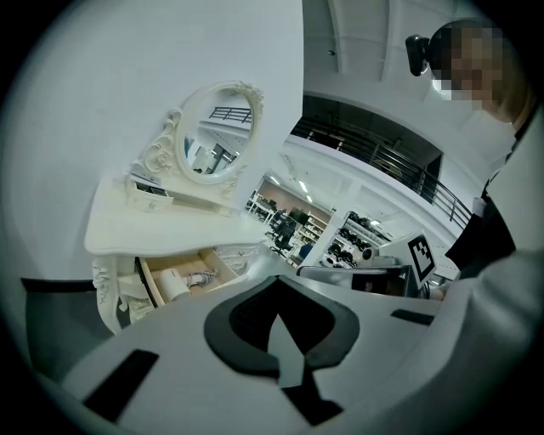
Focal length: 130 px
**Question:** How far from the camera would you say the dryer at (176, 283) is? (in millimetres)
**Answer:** Roughly 305 mm.

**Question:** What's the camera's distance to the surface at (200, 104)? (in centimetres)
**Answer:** Roughly 47 cm.

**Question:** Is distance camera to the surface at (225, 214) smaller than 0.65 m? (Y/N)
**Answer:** N.

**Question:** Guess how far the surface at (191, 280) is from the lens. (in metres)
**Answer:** Roughly 0.37 m.

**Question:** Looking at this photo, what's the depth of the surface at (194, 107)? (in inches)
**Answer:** Roughly 18 in.

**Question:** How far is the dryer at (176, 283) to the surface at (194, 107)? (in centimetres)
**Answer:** Roughly 75 cm.

